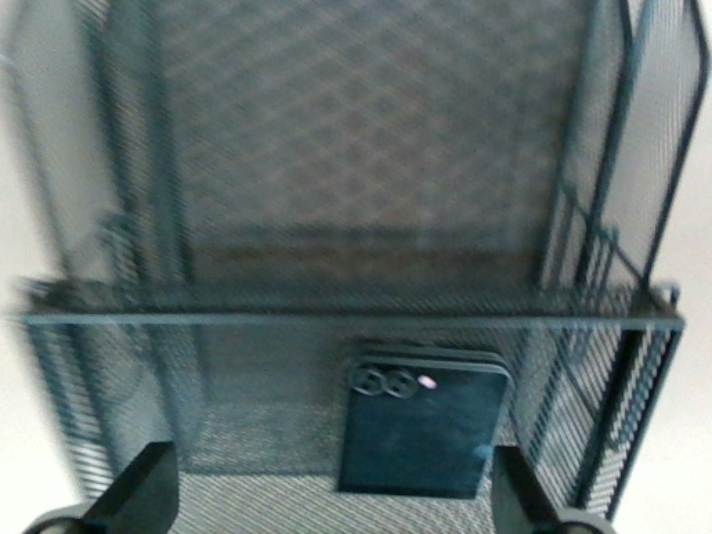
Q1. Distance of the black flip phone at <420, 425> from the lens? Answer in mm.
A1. 247 mm

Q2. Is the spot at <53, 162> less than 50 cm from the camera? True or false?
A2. True

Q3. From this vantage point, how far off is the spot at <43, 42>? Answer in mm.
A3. 204 mm

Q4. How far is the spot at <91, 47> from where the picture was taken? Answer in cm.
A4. 23.7 cm

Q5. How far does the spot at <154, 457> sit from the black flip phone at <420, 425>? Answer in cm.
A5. 13.8 cm

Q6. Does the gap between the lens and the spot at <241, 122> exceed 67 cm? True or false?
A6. False

